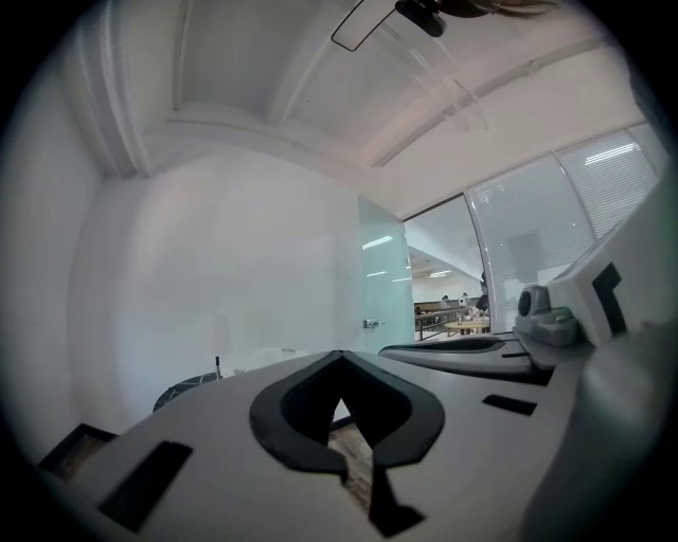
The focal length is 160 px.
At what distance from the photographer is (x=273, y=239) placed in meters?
1.180

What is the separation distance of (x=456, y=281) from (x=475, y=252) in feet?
1.943

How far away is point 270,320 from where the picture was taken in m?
1.063

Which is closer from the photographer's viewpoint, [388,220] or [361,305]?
[361,305]

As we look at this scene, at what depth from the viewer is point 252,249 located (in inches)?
42.47

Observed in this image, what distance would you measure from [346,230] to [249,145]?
4.562 ft

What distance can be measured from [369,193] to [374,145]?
83.7cm

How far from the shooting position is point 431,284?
2.237m

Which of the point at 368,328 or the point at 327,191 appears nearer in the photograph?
the point at 368,328

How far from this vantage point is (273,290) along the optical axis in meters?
1.115

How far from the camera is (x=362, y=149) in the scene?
2239 mm

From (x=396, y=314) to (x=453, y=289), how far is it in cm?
107.2

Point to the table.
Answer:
(185,389)

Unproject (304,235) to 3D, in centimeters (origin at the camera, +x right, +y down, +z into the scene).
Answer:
(-30.0, -31.0, 133.2)

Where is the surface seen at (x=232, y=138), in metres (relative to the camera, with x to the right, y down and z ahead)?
(-1.108, -1.387, 1.179)

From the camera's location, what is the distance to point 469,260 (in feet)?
5.124

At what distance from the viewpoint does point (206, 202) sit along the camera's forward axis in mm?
924
